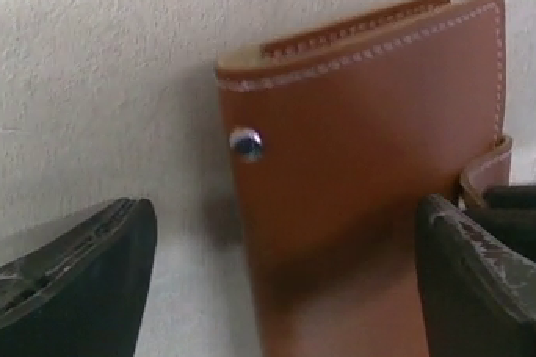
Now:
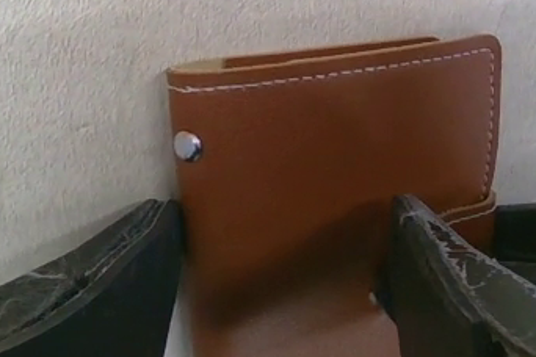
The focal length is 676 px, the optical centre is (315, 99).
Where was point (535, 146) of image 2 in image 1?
out of view
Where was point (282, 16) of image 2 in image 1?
out of view
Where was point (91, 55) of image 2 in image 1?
out of view
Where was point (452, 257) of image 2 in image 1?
on the gripper
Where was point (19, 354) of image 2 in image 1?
on the gripper
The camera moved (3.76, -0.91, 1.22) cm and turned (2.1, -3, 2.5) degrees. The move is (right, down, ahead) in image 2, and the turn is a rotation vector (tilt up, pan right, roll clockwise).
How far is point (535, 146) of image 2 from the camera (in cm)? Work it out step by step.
Match in image 1: out of view, so can't triangulate
Depth ≈ 19.6 cm
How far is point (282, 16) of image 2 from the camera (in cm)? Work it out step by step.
Match in image 1: out of view, so can't triangulate
Depth ≈ 15.4 cm
